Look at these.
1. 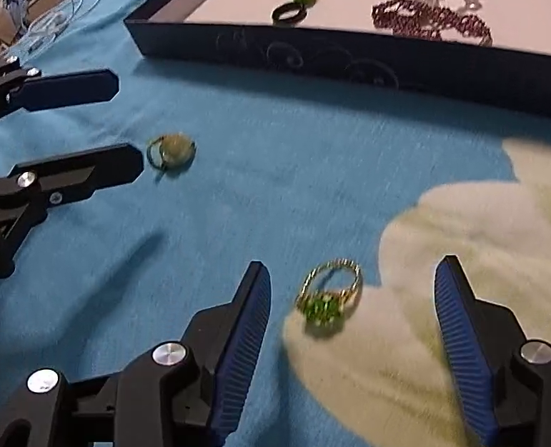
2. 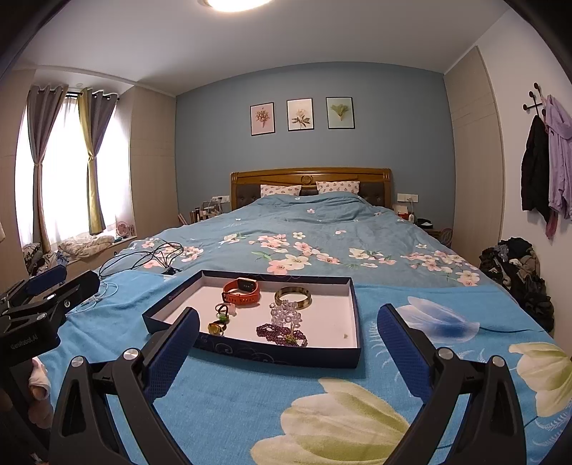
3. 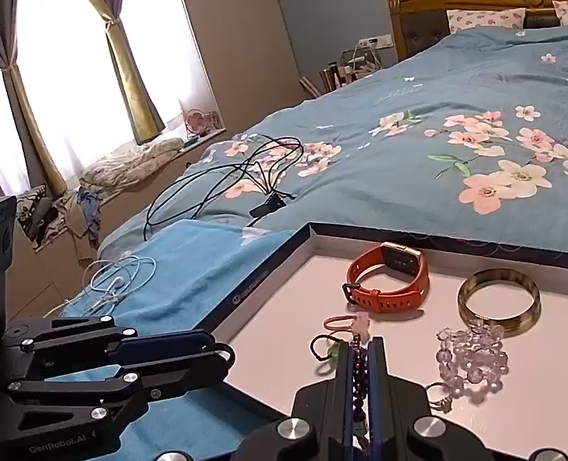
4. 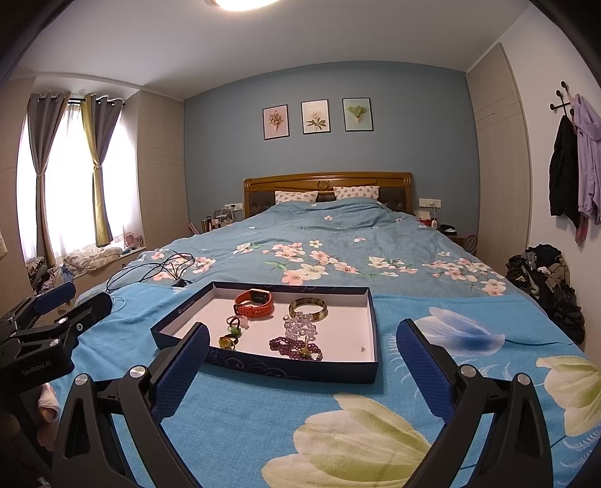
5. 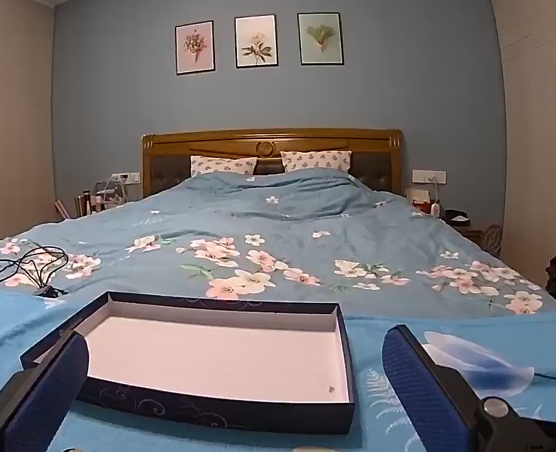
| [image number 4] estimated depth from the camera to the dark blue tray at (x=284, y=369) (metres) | 0.226 |
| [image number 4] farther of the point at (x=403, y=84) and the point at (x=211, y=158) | point at (x=211, y=158) |
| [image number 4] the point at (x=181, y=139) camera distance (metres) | 2.489 |
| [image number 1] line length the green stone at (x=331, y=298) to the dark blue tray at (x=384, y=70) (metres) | 0.105 |
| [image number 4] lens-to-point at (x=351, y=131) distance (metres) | 2.096 |
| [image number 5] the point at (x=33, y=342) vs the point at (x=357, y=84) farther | point at (x=357, y=84) |
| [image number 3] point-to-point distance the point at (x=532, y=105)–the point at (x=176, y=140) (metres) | 2.089 |
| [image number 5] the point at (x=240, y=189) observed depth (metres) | 2.052 |
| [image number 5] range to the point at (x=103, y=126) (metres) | 2.552 |
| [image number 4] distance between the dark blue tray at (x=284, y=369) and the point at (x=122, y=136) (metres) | 3.055 |
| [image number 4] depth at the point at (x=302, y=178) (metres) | 2.299 |
